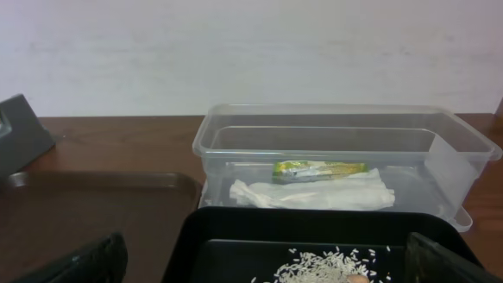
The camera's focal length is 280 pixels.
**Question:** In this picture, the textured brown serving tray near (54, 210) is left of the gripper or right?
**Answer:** Left.

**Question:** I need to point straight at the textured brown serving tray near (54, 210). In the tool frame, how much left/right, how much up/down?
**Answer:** Left by 26.1cm, then down by 14.0cm.

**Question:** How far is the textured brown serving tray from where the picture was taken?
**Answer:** About 35.0cm.

